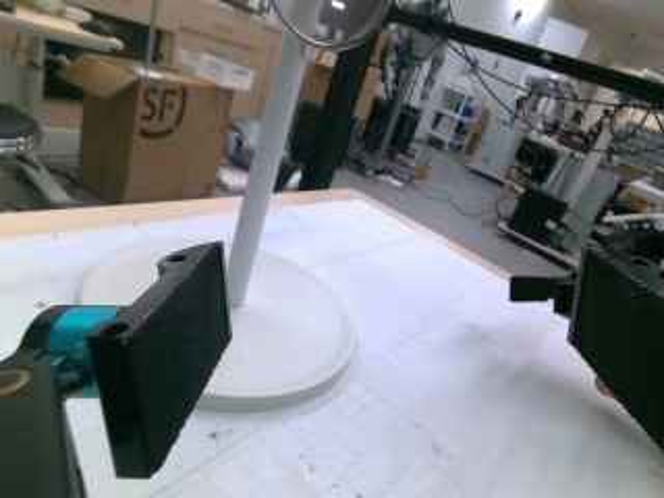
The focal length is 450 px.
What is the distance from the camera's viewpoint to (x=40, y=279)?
0.337 m

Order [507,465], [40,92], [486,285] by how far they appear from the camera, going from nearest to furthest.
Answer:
[507,465] → [486,285] → [40,92]

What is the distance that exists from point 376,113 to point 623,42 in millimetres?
2847

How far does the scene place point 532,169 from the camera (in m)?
4.371

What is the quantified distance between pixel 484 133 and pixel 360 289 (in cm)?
465.9

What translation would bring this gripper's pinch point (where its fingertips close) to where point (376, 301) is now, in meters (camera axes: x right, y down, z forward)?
(0.030, 0.047, 0.348)

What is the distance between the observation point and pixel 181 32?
2.522m

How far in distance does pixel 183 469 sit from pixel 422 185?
352.7cm

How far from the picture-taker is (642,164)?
118.21 inches

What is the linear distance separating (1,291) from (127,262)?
0.083 metres

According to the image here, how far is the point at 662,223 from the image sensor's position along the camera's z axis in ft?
1.172

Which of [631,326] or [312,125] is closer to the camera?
[631,326]

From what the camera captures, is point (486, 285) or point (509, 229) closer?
point (486, 285)

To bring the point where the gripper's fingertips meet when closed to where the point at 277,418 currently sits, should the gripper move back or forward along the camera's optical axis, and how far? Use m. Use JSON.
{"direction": "forward", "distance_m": 0.174}

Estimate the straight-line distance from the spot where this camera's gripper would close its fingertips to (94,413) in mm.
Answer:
218

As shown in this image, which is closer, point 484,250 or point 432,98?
point 484,250

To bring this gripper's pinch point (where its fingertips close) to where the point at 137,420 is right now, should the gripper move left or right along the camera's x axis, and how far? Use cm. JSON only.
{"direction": "left", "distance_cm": 4.4}

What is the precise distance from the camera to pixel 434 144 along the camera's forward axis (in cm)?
515.8

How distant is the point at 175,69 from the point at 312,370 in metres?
1.942

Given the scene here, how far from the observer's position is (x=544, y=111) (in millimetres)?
4497

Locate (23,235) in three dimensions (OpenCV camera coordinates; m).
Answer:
(-0.250, -0.011, 0.378)

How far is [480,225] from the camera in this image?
314.8cm

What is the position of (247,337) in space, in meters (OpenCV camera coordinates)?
(-0.060, 0.064, 0.332)

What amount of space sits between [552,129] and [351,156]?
2.189 meters

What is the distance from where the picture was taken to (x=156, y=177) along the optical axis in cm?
182.2

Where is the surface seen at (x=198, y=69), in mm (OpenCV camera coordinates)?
(-562, -759, 1931)

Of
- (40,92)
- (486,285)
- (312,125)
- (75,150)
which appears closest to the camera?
(486,285)
